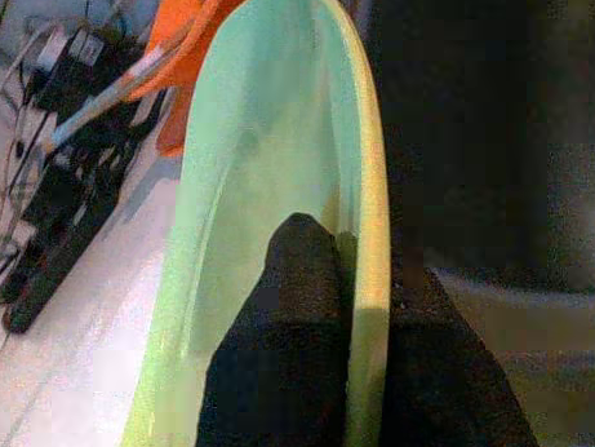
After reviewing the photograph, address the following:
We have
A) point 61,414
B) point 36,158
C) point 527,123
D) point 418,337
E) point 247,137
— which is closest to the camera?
point 418,337

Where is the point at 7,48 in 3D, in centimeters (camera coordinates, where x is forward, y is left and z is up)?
(77.0, 44.1, 26.5)

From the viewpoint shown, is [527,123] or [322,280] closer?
[322,280]

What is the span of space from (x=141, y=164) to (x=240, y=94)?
1.235ft

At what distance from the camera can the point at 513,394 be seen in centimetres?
6.1

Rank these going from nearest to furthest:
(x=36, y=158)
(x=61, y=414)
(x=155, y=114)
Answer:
(x=61, y=414), (x=155, y=114), (x=36, y=158)

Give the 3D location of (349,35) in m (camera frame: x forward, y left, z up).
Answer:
(0.095, -0.010, 0.035)

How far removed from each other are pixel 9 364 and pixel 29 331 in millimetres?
46

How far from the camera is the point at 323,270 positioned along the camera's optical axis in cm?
7.2

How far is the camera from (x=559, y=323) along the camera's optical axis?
115 millimetres

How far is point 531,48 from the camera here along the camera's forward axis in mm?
348

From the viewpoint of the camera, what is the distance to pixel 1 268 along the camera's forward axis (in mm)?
644

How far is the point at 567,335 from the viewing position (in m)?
0.112

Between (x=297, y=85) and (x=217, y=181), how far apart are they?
0.066 m

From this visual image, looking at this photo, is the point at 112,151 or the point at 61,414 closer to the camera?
the point at 61,414

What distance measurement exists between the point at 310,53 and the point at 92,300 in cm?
39.0

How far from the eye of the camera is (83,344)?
420 mm

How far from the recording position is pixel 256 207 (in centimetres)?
17.3

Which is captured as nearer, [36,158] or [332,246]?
[332,246]

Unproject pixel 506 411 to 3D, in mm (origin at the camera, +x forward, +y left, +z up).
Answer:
(58, -23, -21)

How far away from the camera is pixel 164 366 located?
0.211 meters

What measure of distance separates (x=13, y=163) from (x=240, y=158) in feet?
2.329

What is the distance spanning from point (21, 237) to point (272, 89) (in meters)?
0.680
